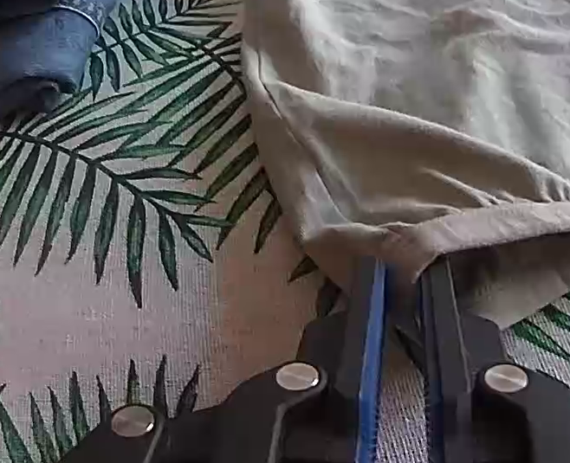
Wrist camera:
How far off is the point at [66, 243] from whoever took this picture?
~6.4 in
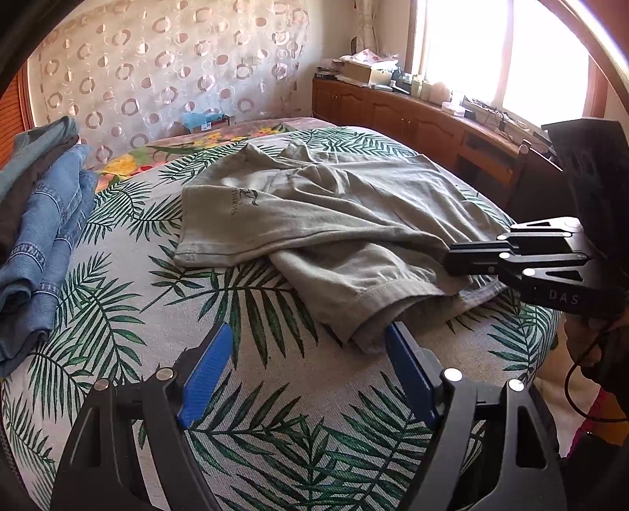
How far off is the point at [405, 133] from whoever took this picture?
~48.6 in
